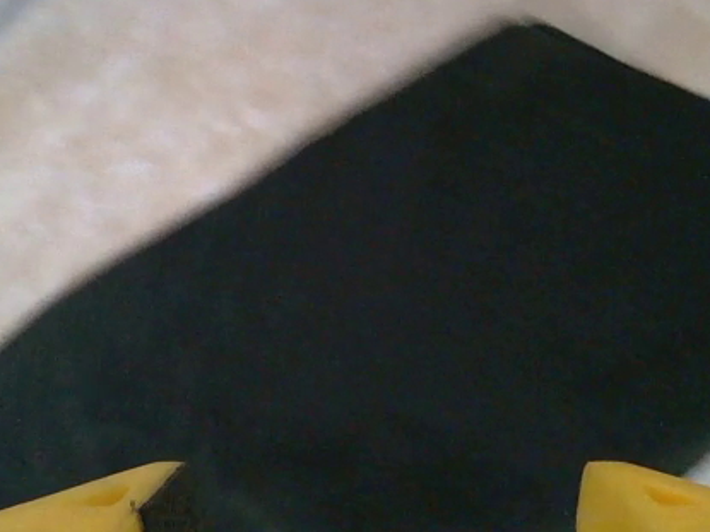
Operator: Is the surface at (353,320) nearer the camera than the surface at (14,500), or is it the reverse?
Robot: surface at (353,320)
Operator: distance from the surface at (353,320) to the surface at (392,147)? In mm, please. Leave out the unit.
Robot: 65
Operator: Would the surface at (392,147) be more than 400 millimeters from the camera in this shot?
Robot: no
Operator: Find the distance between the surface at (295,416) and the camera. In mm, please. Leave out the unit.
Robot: 257
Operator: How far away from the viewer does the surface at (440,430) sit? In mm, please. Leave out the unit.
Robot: 228
